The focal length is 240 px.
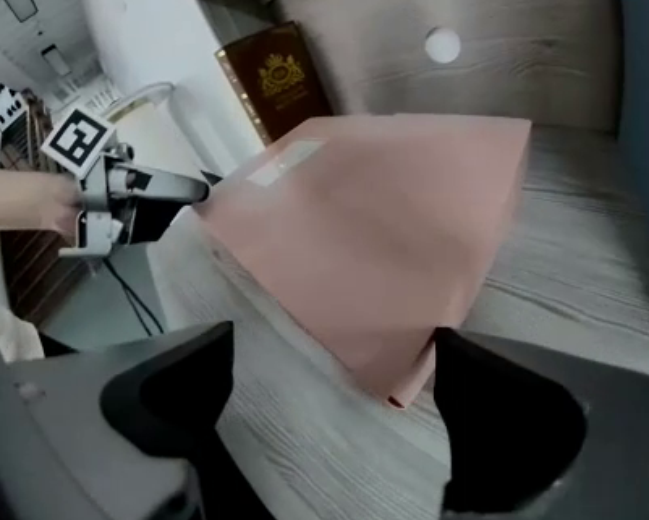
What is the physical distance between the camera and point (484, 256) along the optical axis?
0.328 ft

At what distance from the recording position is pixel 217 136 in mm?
1109

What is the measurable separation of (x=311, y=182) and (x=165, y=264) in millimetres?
313

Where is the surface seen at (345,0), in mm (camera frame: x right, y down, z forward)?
(30, -378, 235)

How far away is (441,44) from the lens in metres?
0.22

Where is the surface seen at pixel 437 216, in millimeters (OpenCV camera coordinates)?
(56, -20, 113)

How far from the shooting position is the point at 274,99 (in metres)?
0.36

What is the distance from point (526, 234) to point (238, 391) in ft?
0.84

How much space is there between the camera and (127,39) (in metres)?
0.92

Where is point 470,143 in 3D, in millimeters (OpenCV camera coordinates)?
(92, -69, 126)

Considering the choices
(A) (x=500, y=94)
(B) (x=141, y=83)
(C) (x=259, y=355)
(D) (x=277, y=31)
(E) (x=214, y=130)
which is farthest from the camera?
(B) (x=141, y=83)

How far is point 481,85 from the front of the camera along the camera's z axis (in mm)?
233

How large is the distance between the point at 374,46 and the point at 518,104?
229mm

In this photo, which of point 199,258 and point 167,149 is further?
point 167,149

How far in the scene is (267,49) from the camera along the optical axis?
310 millimetres

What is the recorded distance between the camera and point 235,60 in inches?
11.50

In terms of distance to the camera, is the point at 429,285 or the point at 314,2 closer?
the point at 429,285

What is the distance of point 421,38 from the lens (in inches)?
9.01

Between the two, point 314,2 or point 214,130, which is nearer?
point 314,2

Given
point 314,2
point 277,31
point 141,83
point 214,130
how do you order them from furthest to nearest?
point 141,83
point 214,130
point 277,31
point 314,2

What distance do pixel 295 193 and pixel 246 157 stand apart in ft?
3.42

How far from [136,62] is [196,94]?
0.95 metres

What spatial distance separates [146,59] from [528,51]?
1.78m
